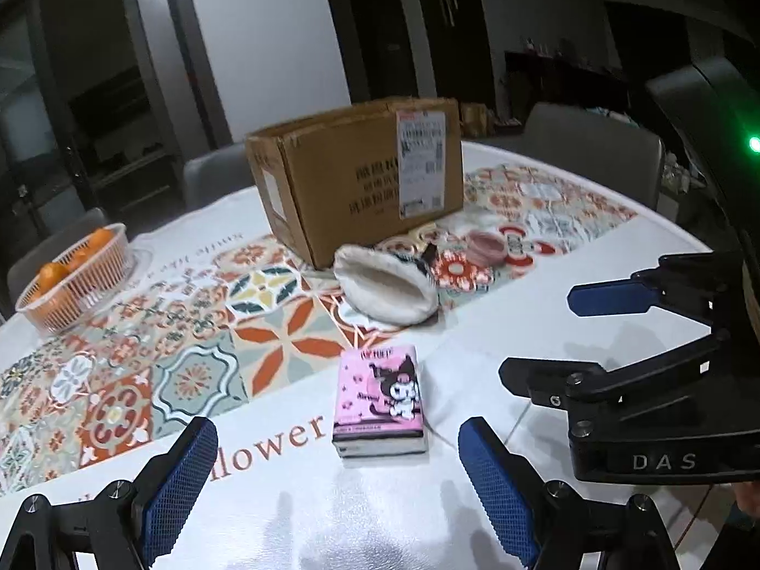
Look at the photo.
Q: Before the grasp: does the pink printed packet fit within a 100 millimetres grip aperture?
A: yes
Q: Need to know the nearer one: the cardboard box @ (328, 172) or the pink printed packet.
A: the pink printed packet
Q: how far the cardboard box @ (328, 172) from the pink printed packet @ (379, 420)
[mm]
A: 236 millimetres
